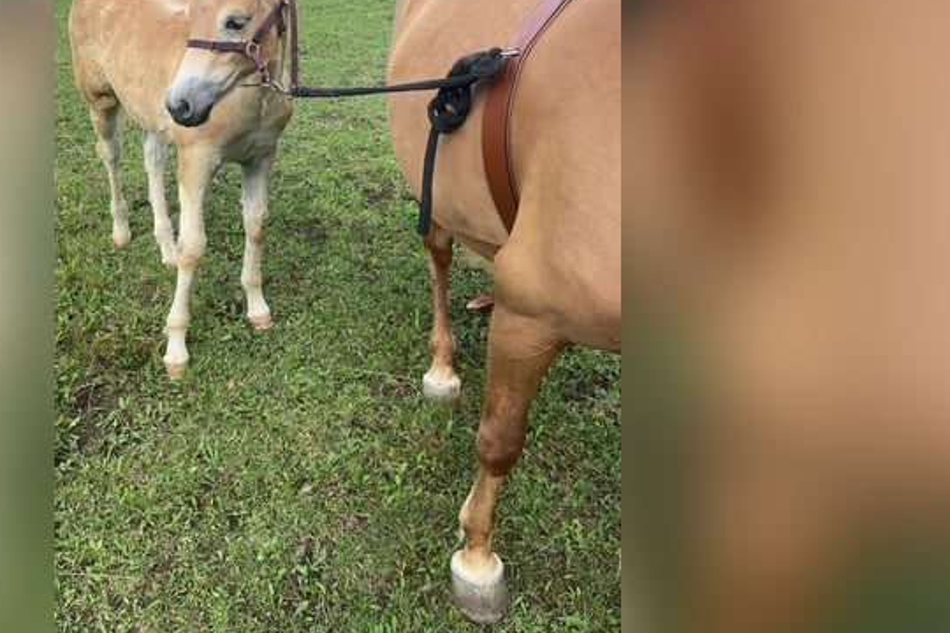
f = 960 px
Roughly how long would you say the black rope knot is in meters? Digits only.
0.34
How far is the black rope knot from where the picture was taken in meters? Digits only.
1.75
